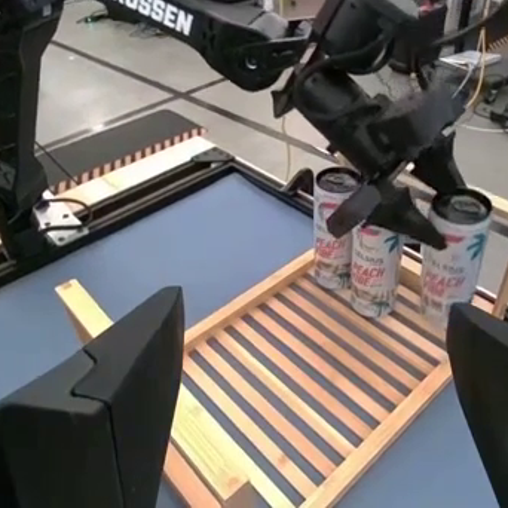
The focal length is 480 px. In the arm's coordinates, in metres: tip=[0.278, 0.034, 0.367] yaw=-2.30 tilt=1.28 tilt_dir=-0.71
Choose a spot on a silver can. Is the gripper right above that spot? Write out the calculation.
Silver can: pixel (378, 242)
Where the gripper would land: below the image
Offset right in the image ≈ 0.070 m
Offset up in the image ≈ 0.337 m
Image right, in the arm's axes = (cos(yaw), sin(yaw)) = (cos(-2.30), sin(-2.30)) = (-0.666, -0.746)
Image up, in the arm's axes = (-sin(yaw), cos(yaw)) = (0.746, -0.666)
Move = offset right · image right + offset up · image up = 0.070 · (-0.666, -0.746) + 0.337 · (0.746, -0.666) = (0.205, -0.277) m
Target = tip + move = (0.278, 0.034) + (0.205, -0.277) = (0.483, -0.243) m
Length of the move = √(0.205² + (-0.277)²) = 0.345 m
Lined up (within 0.02 m)? 0.345 ≥ 0.02, so no
